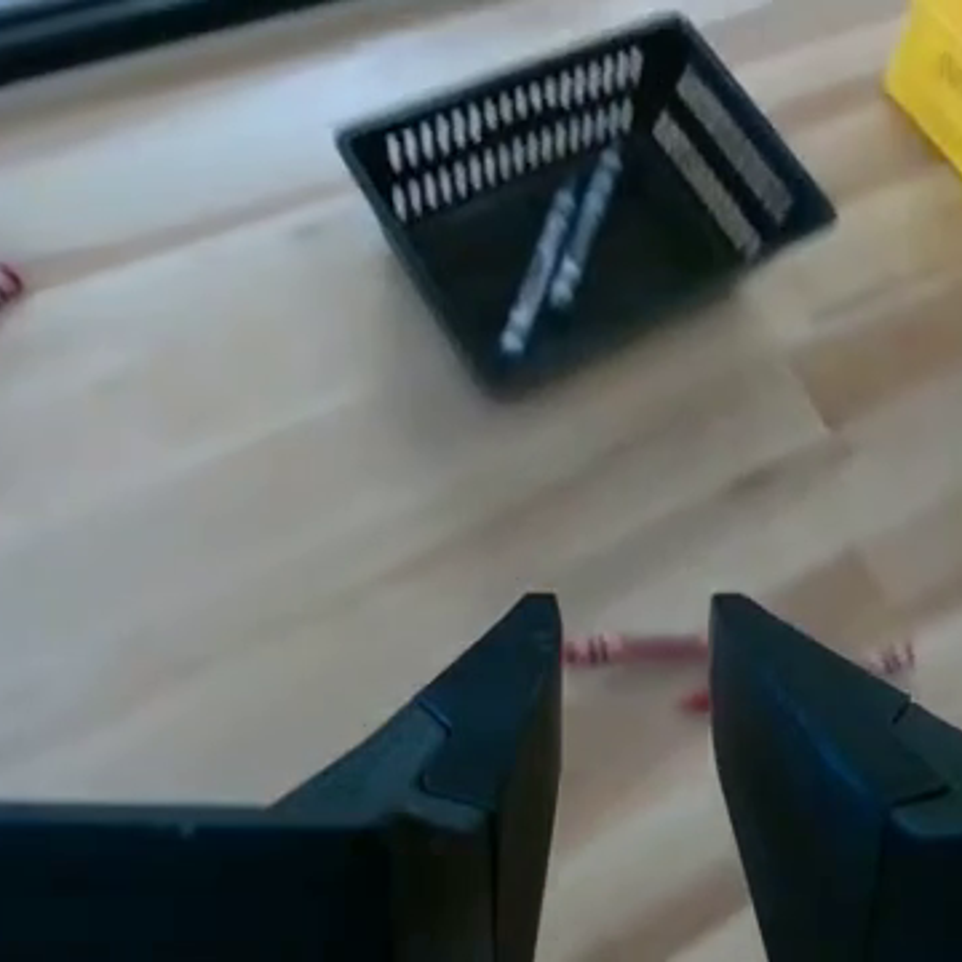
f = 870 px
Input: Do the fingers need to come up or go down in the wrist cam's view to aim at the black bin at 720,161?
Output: up
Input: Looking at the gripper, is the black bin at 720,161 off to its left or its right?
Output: right
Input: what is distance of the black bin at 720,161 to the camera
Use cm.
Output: 35.9
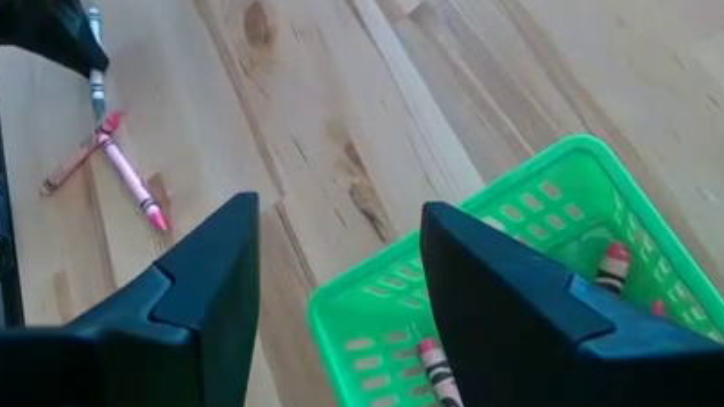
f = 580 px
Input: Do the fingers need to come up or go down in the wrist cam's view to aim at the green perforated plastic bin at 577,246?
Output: down
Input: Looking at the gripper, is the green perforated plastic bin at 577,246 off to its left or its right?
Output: right
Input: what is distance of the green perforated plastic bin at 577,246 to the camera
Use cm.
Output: 21.1
